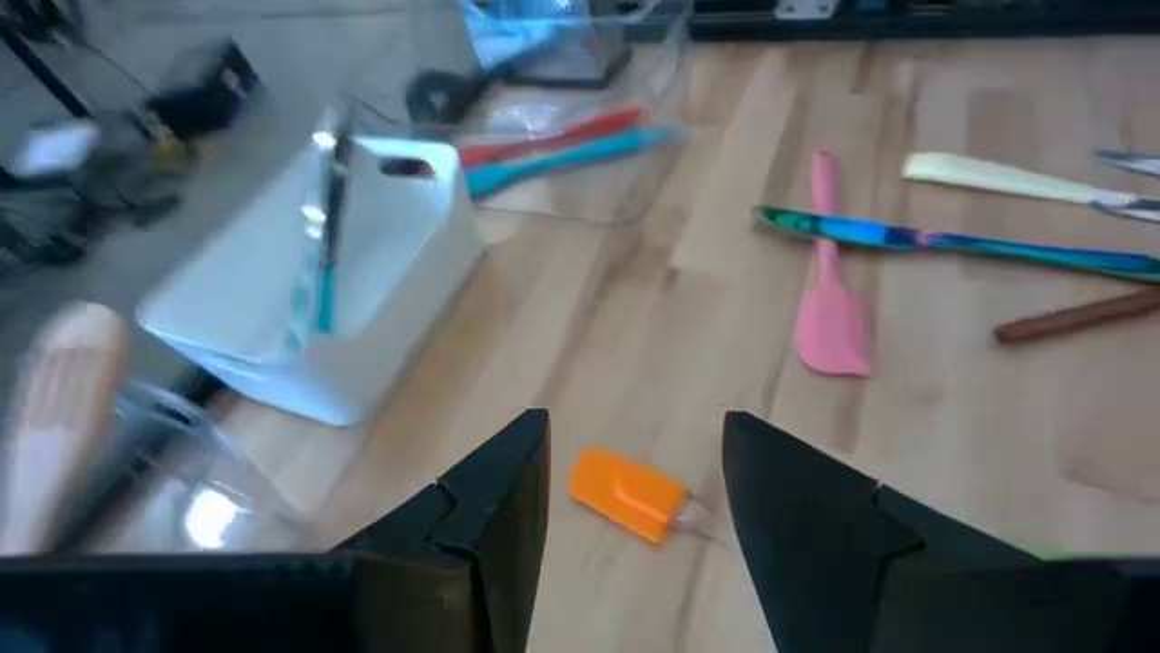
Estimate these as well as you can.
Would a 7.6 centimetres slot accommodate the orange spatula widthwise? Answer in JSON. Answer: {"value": true}
